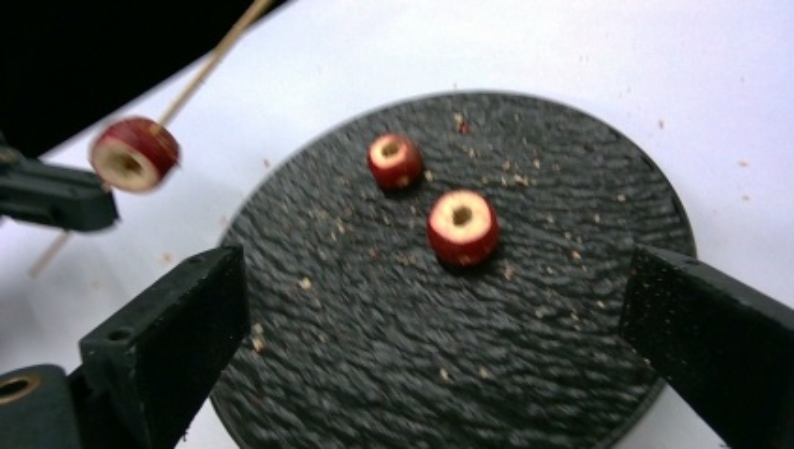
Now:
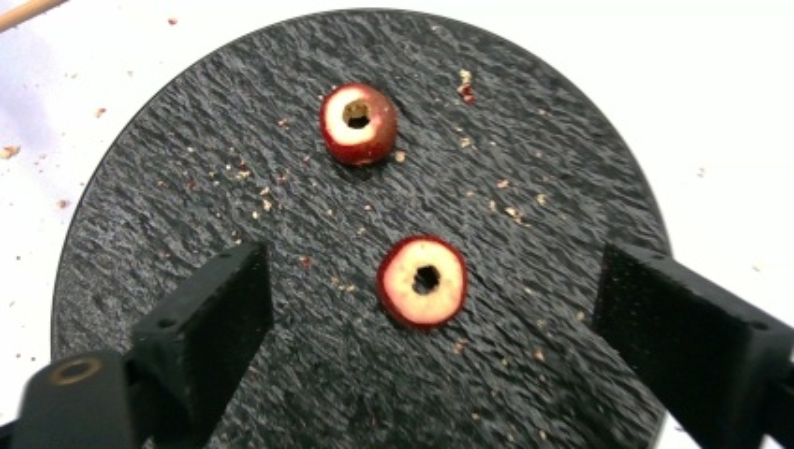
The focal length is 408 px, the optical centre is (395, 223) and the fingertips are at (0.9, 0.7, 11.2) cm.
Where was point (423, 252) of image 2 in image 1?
[454, 199]
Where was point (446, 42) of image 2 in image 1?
[441, 107]
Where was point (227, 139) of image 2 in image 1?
[306, 205]
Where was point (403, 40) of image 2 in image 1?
[412, 116]
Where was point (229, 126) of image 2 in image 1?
[306, 198]
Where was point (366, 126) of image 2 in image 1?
[397, 152]
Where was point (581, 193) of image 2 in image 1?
[566, 151]
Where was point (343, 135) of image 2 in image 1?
[384, 162]
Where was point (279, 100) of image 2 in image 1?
[340, 175]
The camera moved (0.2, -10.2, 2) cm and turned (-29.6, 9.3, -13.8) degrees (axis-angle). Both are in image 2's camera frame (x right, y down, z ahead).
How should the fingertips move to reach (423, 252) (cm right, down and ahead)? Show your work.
In image 1: (454, 199)
Lens distortion: small
With the camera's turn undone = (454, 199) rotated by (29.6, -9.3, 13.8) degrees = (424, -27)
Parallax in y = -27 - 252 = -279 px
Pixels from centre = -27 - 223 = -250 px
Depth = (focal length × move down - pixels from centre × move ahead) / parallax = (408 × (-10.2) - (-250) × 2) / (-279) = (-4161.6 - (-500)) / (-279) = -3661.6 / (-279) = 13.1 cm
Right of the camera = (x - centre x) × depth / focal length = (423 - 395) × 13.1 / 408 = 0.9 cm
Down from the camera = (y - centre y) × depth / focal length = (252 - 223) × 13.1 / 408 = 0.9 cm
Offset = (right, down, depth) - fingertips = (0.9, 0.9, 13.1) - (0.9, 0.7, 11.2) = (0.0, 0.2, 1.9) cm
If I closed now, would that point be between the fingertips? no
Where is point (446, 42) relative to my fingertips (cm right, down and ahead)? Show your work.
In image 1: (441, 107)
Lens distortion: small
With the camera's turn undone = (441, 107) rotated by (29.6, -9.3, 13.8) degrees = (445, -172)
Parallax in y = -172 - 42 = -214 px
Pixels from centre = -172 - 223 = -395 px
Depth = (focal length × move down - pixels from centre × move ahead) / parallax = (408 × (-10.2) - (-395) × 2) / (-214) = (-4161.6 - (-790)) / (-214) = -3371.6 / (-214) = 15.8 cm
Right of the camera = (x - centre x) × depth / focal length = (446 - 395) × 15.8 / 408 = 2.0 cm
Down from the camera = (y - centre y) × depth / focal length = (42 - 223) × 15.8 / 408 = -7.0 cm
Offset = (right, down, depth) - fingertips = (2.0, -7.0, 15.8) - (0.9, 0.7, 11.2) = (1.1, -7.7, 4.6) cm
If I closed now, would that point be between the fingertips? no
